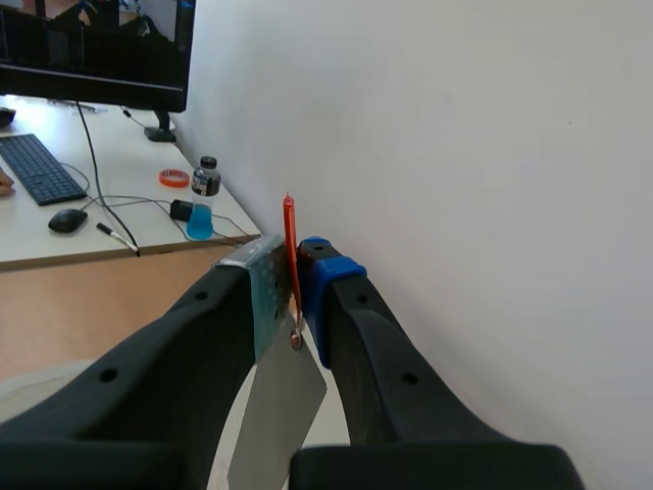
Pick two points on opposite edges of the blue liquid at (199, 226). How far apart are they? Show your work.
Actual span ≈ 9.0 cm
Edges: (199, 205), (199, 239)
Span in pixels = 239 - 205 = 34 px
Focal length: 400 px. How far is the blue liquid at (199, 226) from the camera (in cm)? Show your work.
Depth = focal length * actual span / span in pixels = 400 * 9.0 / 34 = 105.9 cm
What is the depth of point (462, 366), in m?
0.715
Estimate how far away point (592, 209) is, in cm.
52.3
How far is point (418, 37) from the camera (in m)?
0.696
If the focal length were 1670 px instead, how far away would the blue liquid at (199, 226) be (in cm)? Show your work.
Depth = focal length * actual span / span in pixels = 1670 * 9.0 / 34 = 442.1 cm
